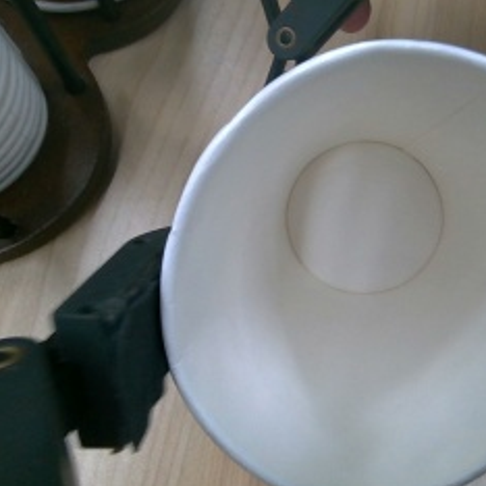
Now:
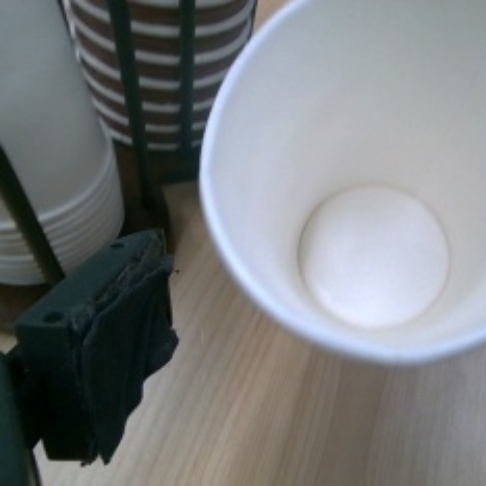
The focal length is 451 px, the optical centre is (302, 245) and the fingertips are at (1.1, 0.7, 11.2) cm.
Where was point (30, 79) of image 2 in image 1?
out of view
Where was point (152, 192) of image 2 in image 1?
[76, 74]
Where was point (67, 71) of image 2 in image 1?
out of view
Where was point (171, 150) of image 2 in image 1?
[85, 9]
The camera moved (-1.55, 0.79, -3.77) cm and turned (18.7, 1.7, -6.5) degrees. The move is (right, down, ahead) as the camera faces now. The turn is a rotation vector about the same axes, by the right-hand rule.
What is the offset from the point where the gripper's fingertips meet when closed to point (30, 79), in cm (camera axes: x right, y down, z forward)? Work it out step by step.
Match in image 1: out of view, so can't triangulate
Depth ≈ 13.4 cm
Right of the camera = (x − centre x) × depth / focal length = (30 − 302) × 13.4 / 451 = -8.1 cm
Down from the camera = (y − centre y) × depth / focal length = (79 − 245) × 13.4 / 451 = -4.9 cm
Offset = (right, down, depth) − fingertips = (-8.1, -4.9, 13.4) − (1.1, 0.7, 11.2) = (-9.2, -5.6, 2.2) cm
Between the fingers? no
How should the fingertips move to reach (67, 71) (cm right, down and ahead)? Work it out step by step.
Match in image 1: out of view, so can't triangulate
Depth ≈ 14.8 cm
Right of the camera = (x − centre x) × depth / focal length = (67 − 302) × 14.8 / 451 = -7.7 cm
Down from the camera = (y − centre y) × depth / focal length = (71 − 245) × 14.8 / 451 = -5.7 cm
Offset = (right, down, depth) − fingertips = (-7.7, -5.7, 14.8) − (1.1, 0.7, 11.2) = (-8.8, -6.4, 3.6) cm
Between the fingers? no
